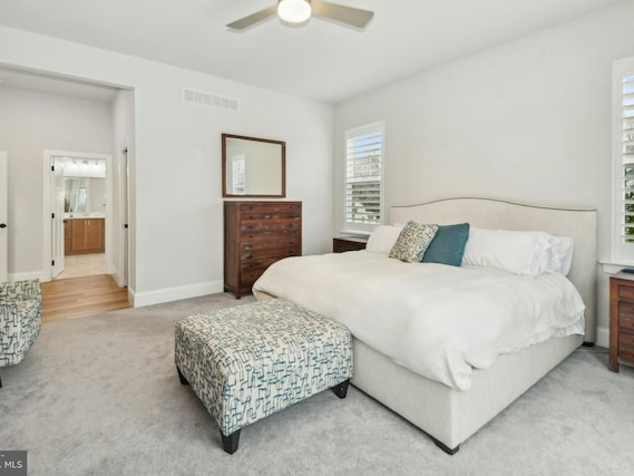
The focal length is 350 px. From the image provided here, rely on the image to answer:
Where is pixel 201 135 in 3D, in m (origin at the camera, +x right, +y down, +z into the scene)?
(-1.48, -1.30, 4.40)

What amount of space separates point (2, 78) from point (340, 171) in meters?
4.82

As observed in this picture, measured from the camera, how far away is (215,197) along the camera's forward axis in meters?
4.57

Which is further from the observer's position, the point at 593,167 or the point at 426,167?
the point at 426,167

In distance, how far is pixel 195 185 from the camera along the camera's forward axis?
4.39 meters

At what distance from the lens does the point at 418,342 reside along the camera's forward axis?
1749mm

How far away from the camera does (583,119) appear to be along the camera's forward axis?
3.06 m

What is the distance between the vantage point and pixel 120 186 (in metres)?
5.10

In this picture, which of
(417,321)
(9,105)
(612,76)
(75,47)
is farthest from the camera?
(9,105)

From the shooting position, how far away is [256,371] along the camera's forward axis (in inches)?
66.9

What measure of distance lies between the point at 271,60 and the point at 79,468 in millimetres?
3935

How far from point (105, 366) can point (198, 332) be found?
1.18 m

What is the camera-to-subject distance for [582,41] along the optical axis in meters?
3.05

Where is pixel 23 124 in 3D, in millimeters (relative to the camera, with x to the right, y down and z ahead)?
(-4360, -1688, 5064)

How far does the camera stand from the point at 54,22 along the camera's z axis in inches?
122

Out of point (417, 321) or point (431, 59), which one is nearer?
point (417, 321)

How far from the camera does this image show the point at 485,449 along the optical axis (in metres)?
1.73

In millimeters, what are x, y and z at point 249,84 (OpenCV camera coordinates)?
(-927, -2084, 4715)

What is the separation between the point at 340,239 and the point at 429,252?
6.95 feet

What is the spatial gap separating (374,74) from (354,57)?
563 millimetres

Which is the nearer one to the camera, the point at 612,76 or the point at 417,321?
the point at 417,321

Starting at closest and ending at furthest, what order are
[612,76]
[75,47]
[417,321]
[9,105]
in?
[417,321], [612,76], [75,47], [9,105]

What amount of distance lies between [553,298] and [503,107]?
6.83 ft
